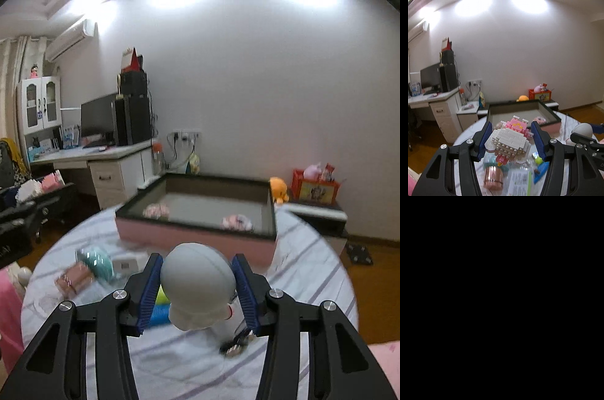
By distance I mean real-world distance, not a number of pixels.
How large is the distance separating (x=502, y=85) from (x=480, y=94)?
14.29 inches

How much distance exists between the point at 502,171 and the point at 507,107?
345 millimetres

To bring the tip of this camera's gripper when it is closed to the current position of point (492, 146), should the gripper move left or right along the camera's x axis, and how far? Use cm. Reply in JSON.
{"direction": "left", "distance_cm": 1.9}

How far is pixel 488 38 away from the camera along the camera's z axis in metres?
1.196

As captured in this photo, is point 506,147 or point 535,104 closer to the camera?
point 506,147

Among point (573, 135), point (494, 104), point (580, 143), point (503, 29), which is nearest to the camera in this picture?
point (580, 143)

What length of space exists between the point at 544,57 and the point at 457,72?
56.59 inches

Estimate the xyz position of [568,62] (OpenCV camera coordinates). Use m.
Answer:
(1.201, -0.684, 1.396)

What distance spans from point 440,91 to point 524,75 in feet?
4.289

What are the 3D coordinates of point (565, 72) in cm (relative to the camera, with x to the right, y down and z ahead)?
(112.4, -48.9, 145.4)

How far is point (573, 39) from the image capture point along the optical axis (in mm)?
1238

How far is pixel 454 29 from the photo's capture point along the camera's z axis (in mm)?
1063

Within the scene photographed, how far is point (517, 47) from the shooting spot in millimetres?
1277

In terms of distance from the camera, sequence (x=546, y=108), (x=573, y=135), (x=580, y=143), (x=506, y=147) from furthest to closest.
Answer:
1. (x=546, y=108)
2. (x=573, y=135)
3. (x=580, y=143)
4. (x=506, y=147)

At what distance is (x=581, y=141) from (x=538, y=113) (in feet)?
1.199

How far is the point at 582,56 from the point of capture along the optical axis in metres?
1.353

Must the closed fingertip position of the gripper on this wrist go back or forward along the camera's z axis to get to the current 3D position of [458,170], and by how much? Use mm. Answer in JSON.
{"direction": "forward", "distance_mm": 44}

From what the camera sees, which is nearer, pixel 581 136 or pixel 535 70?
pixel 581 136

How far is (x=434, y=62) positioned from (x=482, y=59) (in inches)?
36.59

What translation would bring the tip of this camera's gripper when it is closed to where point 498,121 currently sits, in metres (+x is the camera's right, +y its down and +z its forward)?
(-0.041, 0.070, 0.293)

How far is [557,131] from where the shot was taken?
30.4 cm

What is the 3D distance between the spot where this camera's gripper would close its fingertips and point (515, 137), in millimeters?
50

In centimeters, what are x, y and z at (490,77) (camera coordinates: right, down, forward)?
(-24.3, -31.5, 139.1)

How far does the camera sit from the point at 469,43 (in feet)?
3.895

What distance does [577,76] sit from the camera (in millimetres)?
1492

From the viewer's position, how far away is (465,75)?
1.343m

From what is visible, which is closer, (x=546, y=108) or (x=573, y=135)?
(x=573, y=135)
